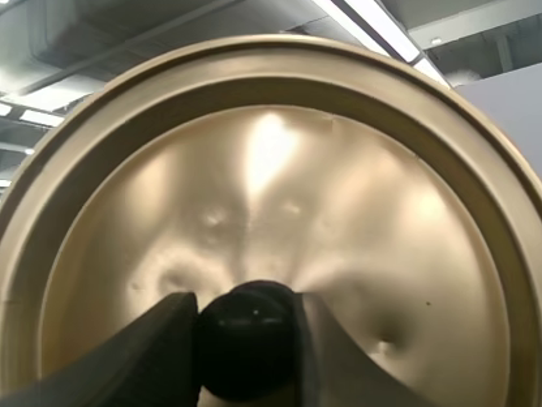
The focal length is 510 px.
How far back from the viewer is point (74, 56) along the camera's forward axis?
2.834 metres

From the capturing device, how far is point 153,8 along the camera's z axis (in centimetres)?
242.2

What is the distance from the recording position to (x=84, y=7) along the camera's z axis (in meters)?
2.438

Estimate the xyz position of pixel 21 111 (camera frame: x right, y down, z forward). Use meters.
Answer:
(-1.784, -0.663, 3.702)

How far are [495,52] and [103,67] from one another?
115.33 inches

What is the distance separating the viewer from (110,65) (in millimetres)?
3016

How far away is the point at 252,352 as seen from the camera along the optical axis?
120mm

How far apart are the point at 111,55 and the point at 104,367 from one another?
10.052 ft

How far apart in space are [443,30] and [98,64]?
2.110 meters

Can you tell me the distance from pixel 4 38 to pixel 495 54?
3460 millimetres

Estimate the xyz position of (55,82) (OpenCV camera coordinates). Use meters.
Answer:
(-1.341, -0.755, 3.206)

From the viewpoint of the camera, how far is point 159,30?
103.81 inches

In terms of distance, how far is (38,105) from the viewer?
11.861 feet

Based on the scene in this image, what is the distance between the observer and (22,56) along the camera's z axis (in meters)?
2.791

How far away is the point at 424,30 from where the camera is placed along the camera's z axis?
308.4cm

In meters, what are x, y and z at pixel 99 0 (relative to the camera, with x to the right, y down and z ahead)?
(-0.796, -0.947, 2.367)
